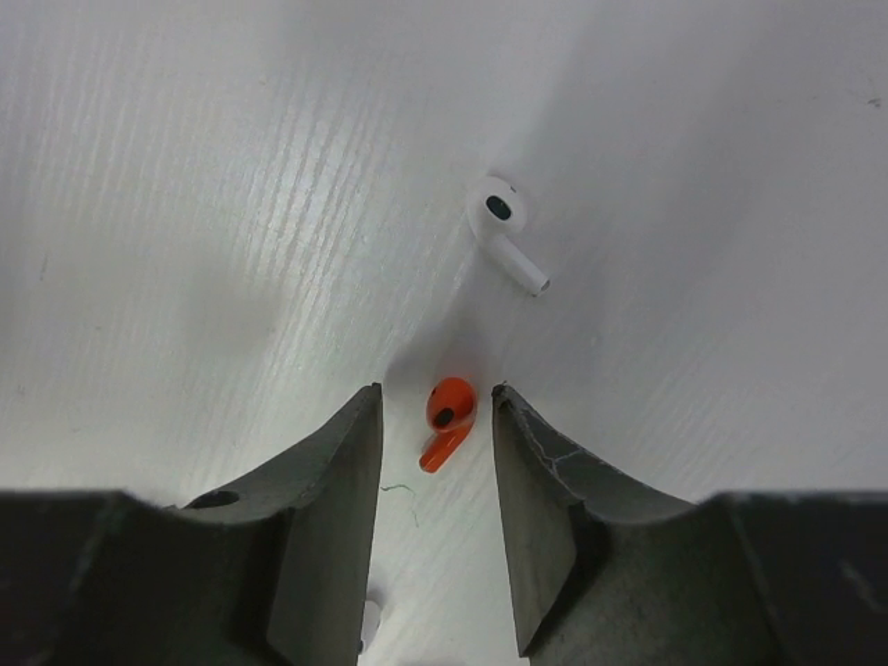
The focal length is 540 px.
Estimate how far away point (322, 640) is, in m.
0.079
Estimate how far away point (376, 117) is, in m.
0.132
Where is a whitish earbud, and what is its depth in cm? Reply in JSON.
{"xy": [497, 211], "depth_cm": 12.4}
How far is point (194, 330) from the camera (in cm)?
15.7
